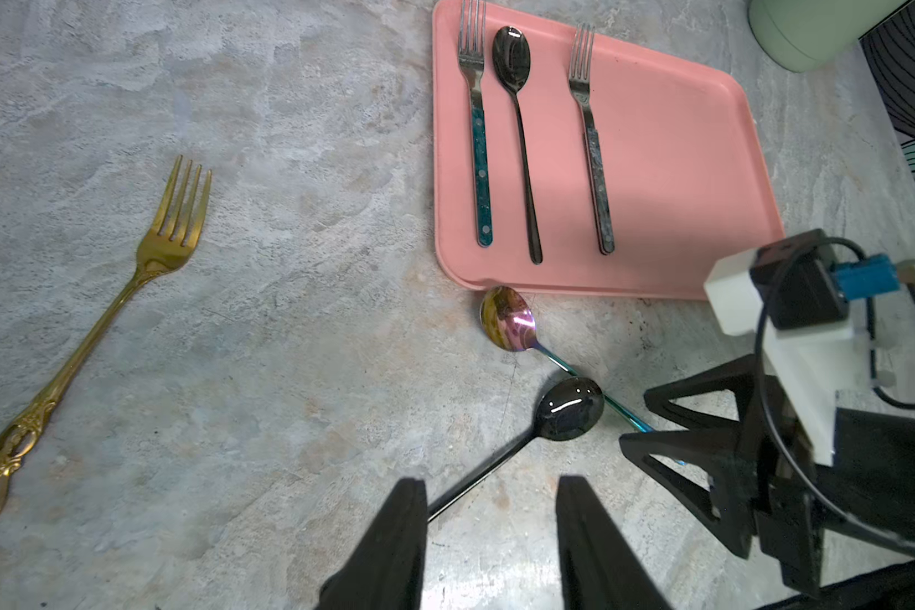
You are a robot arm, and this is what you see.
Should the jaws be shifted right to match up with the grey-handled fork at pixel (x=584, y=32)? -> yes
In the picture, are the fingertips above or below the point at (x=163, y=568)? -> The fingertips appear above the point at (x=163, y=568) in the picture.
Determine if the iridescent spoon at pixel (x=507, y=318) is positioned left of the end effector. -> no
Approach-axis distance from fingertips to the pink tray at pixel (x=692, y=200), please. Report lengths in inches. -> 12.3 inches in the pointing direction.
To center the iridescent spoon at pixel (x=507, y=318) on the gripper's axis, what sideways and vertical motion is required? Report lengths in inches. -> The in-plane displacement from the gripper axis to the iridescent spoon at pixel (x=507, y=318) amounts to 0.4 inches right and 2.1 inches down.
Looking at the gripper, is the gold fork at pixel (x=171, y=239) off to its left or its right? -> I'm going with left.
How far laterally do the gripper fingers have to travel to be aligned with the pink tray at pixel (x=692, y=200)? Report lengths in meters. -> 0.206 meters right to line up with the pink tray at pixel (x=692, y=200).
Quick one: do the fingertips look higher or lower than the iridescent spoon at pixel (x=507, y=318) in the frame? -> The fingertips are lower in the frame.
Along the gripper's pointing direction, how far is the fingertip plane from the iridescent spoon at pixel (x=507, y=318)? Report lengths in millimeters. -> 162 millimeters more.
